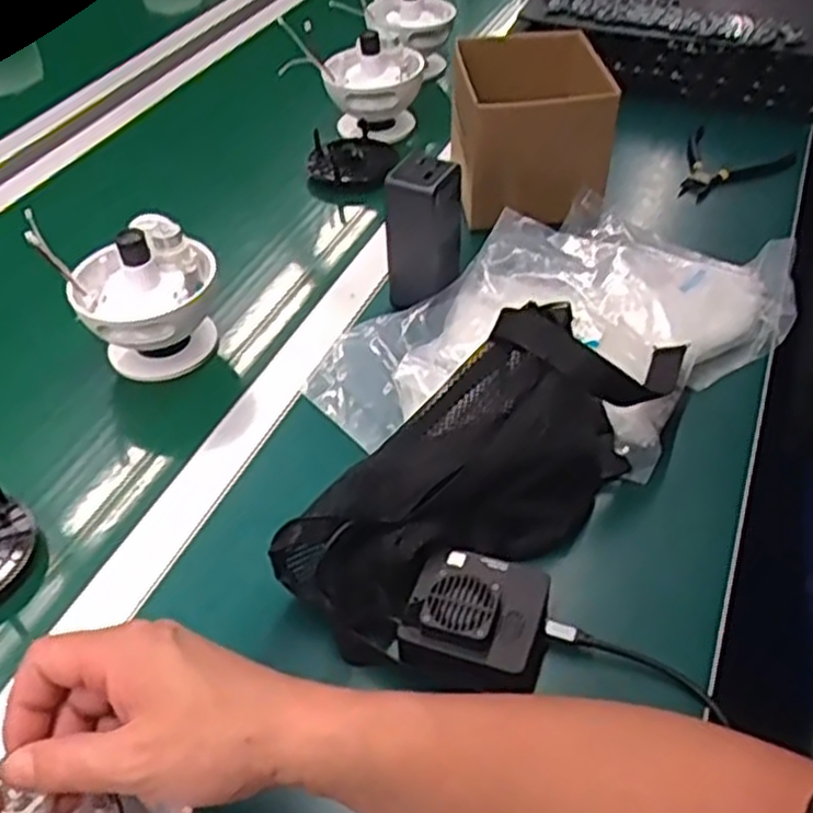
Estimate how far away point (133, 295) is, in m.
0.641
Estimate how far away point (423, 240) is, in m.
0.677
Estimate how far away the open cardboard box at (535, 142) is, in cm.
81.1
